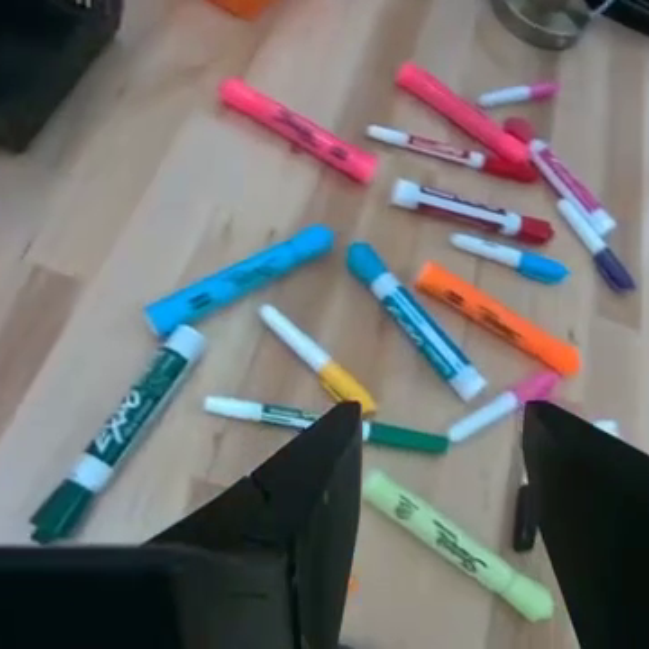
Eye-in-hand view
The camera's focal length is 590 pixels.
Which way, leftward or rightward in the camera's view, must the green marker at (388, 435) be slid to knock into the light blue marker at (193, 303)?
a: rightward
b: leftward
b: leftward
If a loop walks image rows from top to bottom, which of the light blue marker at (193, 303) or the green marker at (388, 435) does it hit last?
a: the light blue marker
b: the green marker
b: the green marker
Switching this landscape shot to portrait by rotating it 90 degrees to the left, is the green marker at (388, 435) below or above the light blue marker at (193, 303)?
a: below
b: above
b: above
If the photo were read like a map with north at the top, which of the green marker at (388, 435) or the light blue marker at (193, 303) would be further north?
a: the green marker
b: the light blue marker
b: the light blue marker
